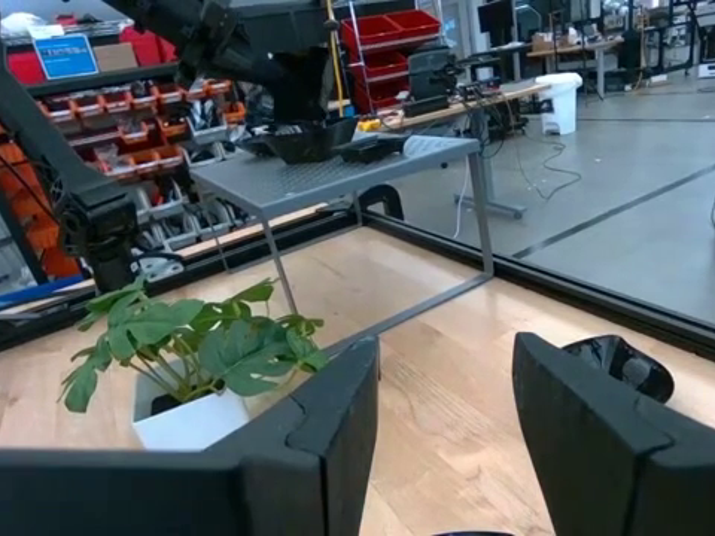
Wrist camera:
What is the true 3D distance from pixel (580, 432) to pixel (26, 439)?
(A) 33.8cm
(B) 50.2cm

B

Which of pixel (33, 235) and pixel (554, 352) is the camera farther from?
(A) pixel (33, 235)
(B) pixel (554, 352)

A

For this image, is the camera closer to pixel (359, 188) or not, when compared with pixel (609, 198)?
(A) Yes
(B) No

A

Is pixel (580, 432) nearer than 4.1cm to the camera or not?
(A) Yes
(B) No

B

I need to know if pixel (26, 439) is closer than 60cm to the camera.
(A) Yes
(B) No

A

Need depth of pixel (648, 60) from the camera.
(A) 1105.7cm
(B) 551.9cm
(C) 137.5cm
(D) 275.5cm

B

